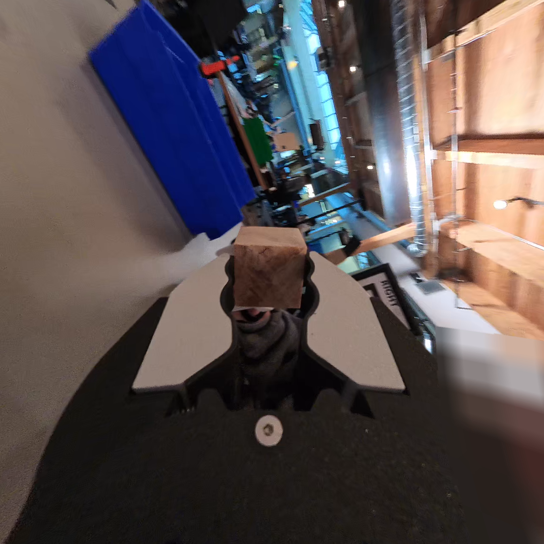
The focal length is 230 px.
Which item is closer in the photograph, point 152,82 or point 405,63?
point 152,82

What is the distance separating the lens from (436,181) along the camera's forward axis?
386.8cm

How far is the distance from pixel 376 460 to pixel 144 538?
4.2cm

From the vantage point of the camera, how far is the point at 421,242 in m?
3.97

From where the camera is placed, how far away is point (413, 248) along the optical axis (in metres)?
4.24

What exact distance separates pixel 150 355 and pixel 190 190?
1.139ft

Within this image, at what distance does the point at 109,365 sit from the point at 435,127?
4838 mm

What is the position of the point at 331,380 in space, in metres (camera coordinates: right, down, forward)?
(0.017, 0.031, 0.066)

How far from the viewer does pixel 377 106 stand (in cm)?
355.9

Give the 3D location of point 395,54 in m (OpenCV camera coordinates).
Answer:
(1.562, -2.749, 2.889)

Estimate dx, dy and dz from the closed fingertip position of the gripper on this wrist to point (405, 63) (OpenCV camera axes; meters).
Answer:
(1.669, -2.606, 2.718)

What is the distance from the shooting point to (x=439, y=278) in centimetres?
442.3

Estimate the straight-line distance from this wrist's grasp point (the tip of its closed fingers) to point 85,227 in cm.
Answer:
19.3

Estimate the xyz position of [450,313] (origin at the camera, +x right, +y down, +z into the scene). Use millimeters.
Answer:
(3032, 699, 3867)

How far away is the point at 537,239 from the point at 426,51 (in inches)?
109.23

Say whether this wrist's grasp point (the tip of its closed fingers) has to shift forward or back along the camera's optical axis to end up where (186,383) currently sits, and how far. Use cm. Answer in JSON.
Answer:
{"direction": "back", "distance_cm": 8.1}

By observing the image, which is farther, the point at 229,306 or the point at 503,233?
the point at 503,233

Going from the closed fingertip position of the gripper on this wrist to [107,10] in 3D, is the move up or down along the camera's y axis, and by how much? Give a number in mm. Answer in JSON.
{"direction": "up", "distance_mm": 427}

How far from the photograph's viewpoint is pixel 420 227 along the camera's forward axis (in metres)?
3.85

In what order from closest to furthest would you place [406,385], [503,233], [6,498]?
1. [406,385]
2. [6,498]
3. [503,233]

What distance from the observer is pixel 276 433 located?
50 mm

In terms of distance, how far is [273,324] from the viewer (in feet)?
1.44

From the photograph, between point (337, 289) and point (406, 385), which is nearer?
point (406, 385)

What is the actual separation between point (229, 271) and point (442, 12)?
15.480 feet

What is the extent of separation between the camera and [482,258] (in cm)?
370.4

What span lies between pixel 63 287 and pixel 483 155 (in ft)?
12.71

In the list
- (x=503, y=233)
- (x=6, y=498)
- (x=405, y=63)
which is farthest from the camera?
(x=503, y=233)
